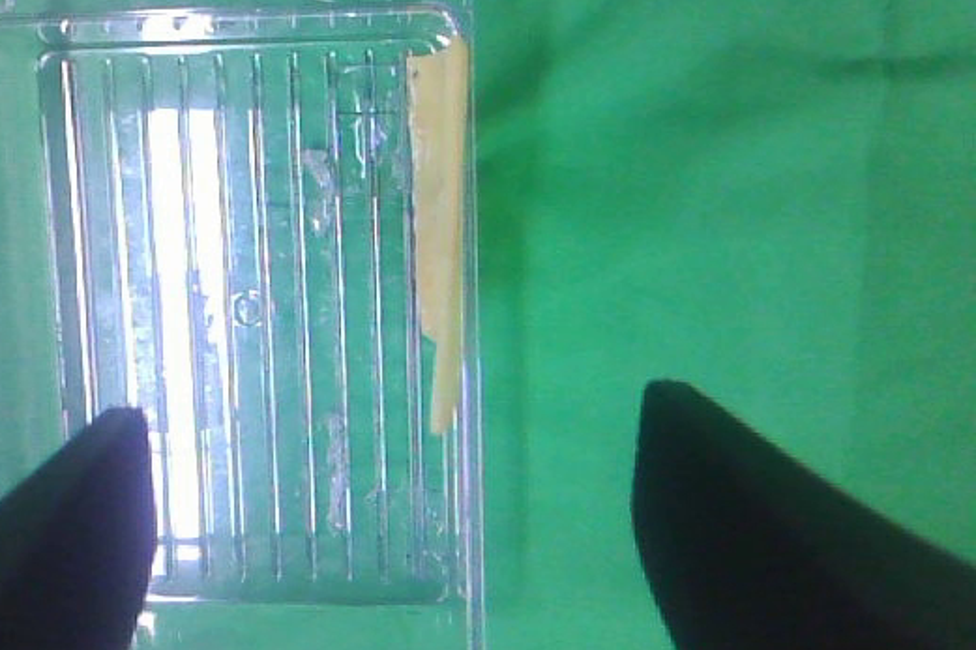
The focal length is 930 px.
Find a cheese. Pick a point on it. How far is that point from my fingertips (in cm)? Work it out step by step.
Where the fingertips would meet: pixel (376, 460), depth: about 12.0 cm
Cheese: pixel (437, 235), depth: about 26.7 cm
Forward = object depth - fingertip depth = 26.7 - 12.0 = 14.7 cm
Right of the fingertips: about 1.8 cm
Down from the fingertips: about -2.6 cm
Total distance = sqrt(forward^2 + right^2 + down^2) = sqrt(14.7^2 + 1.8^2 + (-2.6)^2) = 15.0 cm
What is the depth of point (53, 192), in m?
0.28
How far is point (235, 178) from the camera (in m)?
0.28
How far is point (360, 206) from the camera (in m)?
0.28
